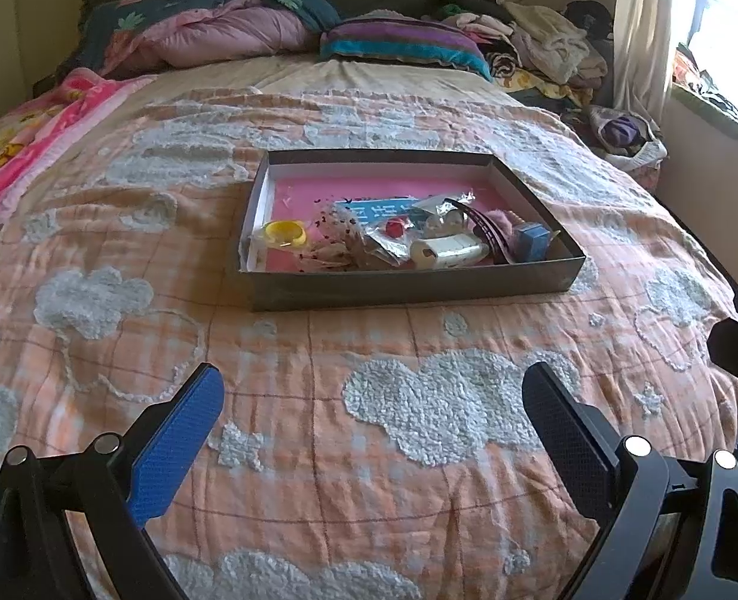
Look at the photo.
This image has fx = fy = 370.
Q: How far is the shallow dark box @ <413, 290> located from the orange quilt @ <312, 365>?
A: 97 millimeters
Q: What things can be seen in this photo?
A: There is a bed with a patterned cover, an open box of small items, pillows, a pile of clothes or fabric, a curtain, a window and two gripper fingers.
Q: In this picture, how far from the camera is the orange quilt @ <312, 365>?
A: 251 millimeters
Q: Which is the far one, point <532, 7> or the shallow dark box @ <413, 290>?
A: point <532, 7>
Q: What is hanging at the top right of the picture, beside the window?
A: It is a light-coloured curtain.
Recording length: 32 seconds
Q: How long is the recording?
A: 32 seconds
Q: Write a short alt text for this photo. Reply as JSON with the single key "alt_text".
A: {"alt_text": "A shallow open box of small odds and ends on a bed with a cloud-patterned cover, seen between two gripper fingers."}
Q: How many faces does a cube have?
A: Six faces
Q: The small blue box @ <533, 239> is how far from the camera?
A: 301 millimeters
